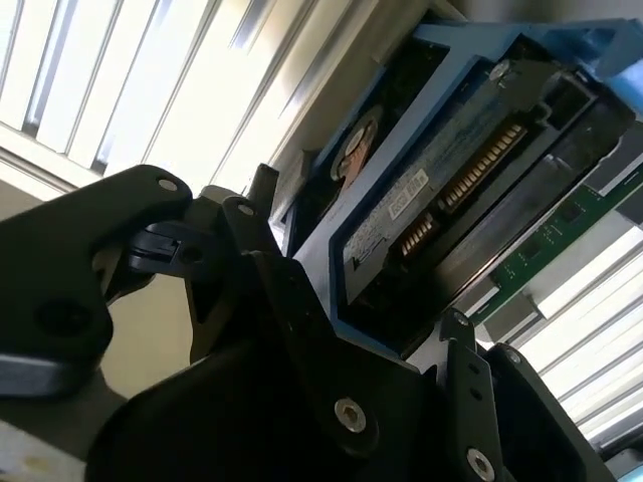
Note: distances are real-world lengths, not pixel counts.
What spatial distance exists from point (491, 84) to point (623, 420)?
1.318 feet

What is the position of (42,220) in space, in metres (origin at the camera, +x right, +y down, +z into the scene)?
(-0.051, -0.003, 0.072)

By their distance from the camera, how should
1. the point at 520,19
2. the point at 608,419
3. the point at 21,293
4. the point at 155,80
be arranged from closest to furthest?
1. the point at 21,293
2. the point at 520,19
3. the point at 155,80
4. the point at 608,419

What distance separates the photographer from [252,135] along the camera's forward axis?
22.5cm

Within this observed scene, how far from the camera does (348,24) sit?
19.5cm

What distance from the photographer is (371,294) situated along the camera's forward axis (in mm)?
94

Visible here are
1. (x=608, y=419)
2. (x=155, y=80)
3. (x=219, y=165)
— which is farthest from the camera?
(x=608, y=419)

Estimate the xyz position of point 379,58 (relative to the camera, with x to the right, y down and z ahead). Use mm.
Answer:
(27, -83, 182)

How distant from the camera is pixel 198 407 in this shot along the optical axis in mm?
63

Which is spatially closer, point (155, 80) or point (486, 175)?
point (486, 175)

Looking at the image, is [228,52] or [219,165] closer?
[228,52]

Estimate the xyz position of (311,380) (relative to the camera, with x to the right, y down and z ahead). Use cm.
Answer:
(-0.1, 2.4, 6.8)

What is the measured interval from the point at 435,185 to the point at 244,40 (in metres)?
0.158

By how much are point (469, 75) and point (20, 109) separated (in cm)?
24.3

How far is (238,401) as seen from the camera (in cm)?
6.8

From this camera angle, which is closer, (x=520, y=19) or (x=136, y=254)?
(x=136, y=254)

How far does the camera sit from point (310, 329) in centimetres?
8.0

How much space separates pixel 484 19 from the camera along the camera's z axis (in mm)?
187

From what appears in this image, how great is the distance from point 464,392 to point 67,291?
7.9 centimetres

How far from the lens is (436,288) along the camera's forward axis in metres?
0.089

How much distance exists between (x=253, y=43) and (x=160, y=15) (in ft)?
0.156

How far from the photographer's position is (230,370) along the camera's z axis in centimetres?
7.2
